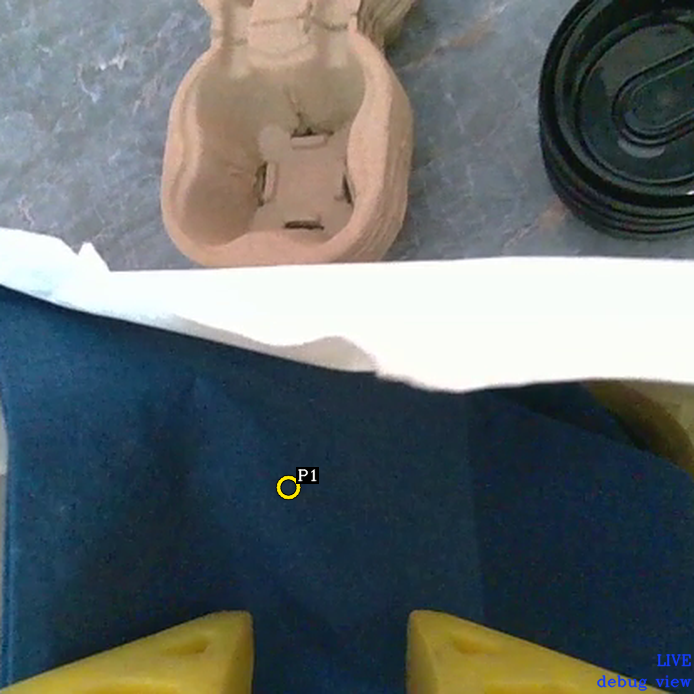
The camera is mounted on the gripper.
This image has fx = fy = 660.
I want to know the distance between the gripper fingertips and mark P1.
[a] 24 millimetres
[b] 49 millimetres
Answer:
[a]
